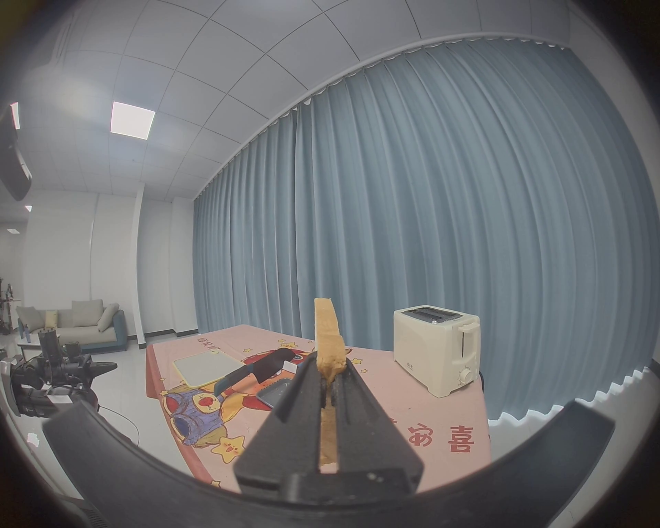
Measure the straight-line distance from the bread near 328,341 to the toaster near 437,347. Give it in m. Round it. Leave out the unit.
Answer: 0.34
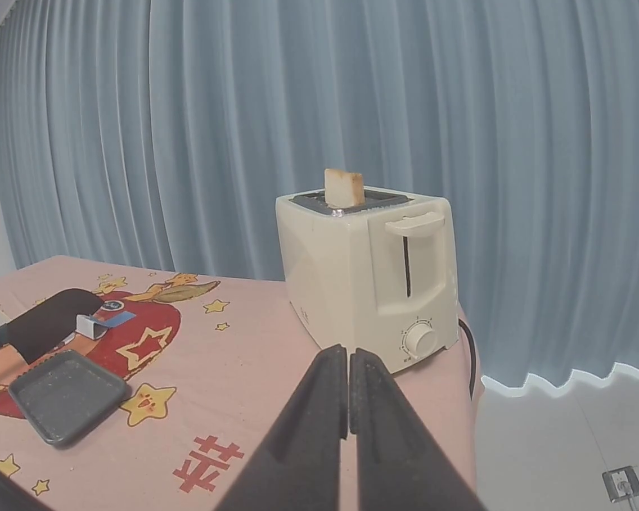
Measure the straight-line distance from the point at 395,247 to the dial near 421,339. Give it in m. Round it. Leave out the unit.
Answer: 0.09
